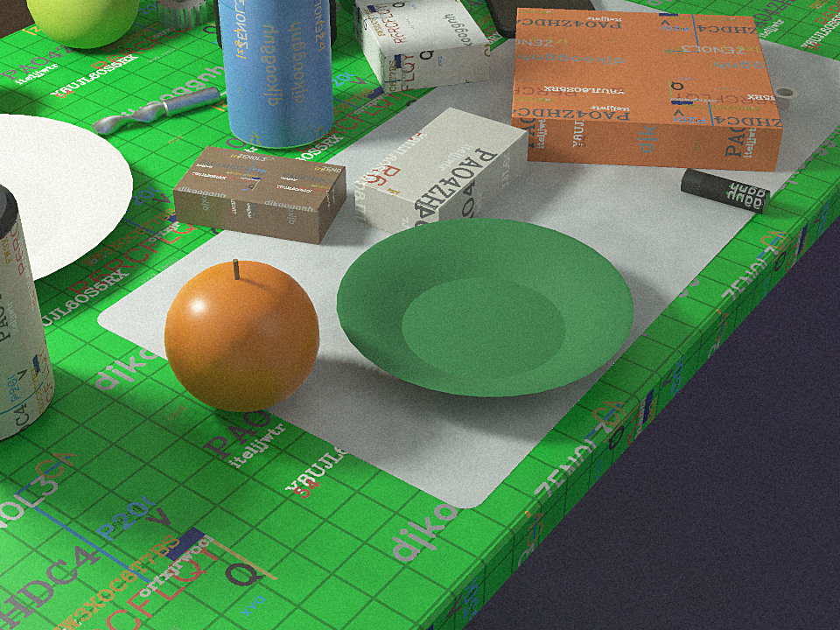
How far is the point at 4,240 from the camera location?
57.7cm

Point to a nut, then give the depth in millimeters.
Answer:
(786, 97), 879 millimeters

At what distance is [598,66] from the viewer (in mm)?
863

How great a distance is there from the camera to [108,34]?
92.5 centimetres

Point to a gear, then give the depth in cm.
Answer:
(182, 13), 96.6 cm

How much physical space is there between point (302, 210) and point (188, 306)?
5.85 inches

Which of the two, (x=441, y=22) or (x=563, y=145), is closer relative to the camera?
(x=563, y=145)

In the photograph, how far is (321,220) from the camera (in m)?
0.752

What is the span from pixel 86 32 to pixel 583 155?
0.351 metres

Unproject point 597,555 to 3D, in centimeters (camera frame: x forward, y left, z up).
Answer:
(158.0, -20.7, -28.1)

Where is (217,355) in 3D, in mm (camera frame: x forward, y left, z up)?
(603, 90, -18)

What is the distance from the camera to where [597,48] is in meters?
0.883

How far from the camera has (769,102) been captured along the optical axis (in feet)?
2.710

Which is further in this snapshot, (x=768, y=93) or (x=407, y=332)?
(x=768, y=93)

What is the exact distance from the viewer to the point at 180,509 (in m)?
0.595

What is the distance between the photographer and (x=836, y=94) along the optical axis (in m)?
0.900

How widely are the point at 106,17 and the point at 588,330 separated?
0.431 m

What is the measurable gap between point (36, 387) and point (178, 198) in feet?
0.570

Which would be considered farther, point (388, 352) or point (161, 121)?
point (161, 121)
